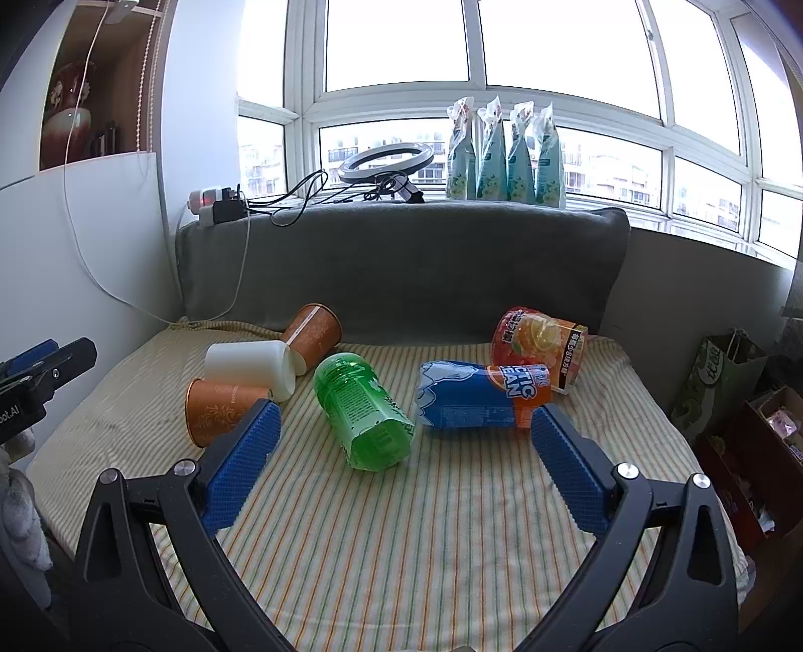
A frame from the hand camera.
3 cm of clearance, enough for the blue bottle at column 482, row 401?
no
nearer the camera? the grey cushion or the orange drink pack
the orange drink pack
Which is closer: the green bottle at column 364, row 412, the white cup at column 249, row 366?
the green bottle
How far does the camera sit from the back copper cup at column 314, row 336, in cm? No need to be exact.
roughly 39 cm
